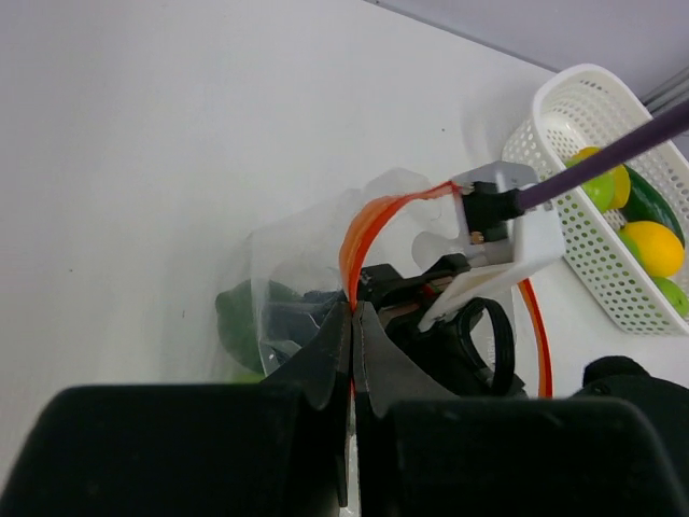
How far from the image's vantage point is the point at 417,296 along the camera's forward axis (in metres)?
0.189

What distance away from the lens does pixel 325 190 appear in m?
0.421

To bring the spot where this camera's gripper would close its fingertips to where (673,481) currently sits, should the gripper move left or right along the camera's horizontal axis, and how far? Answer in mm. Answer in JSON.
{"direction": "right", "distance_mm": 23}

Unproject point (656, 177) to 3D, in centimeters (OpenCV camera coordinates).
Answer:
(43.2, -11.6, 58.6)

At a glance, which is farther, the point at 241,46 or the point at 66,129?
the point at 241,46

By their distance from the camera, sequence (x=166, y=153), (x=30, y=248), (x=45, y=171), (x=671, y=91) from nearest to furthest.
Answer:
(x=30, y=248) < (x=45, y=171) < (x=166, y=153) < (x=671, y=91)

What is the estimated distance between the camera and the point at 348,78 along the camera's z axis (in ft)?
1.597

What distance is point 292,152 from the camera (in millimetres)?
421

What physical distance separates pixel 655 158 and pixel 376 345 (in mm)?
652

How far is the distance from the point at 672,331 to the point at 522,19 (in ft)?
1.549

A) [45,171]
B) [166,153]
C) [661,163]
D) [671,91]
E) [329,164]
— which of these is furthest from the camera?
[671,91]

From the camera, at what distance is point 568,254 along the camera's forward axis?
0.508 meters

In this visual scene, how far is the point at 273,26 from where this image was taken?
47.0cm

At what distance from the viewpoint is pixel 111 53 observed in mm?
381

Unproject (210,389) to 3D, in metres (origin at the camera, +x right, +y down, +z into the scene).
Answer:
(-0.012, 0.011, 0.035)

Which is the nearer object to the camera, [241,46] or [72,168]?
[72,168]

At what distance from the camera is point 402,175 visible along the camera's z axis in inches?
18.40

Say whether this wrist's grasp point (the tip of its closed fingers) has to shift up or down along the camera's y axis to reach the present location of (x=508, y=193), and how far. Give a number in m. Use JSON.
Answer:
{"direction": "up", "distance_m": 0.043}

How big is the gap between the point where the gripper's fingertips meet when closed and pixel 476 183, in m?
0.068

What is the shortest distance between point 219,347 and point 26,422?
5.05 inches

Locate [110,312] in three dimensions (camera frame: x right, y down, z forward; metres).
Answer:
(-0.178, 0.040, 0.309)

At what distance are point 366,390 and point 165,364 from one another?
0.917 feet

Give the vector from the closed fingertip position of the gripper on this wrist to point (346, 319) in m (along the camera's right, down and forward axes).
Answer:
(-0.002, -0.001, -0.023)

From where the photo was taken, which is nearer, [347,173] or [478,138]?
[347,173]

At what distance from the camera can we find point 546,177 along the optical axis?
0.471m

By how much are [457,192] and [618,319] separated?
1.492 ft

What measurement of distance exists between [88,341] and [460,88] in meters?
0.514
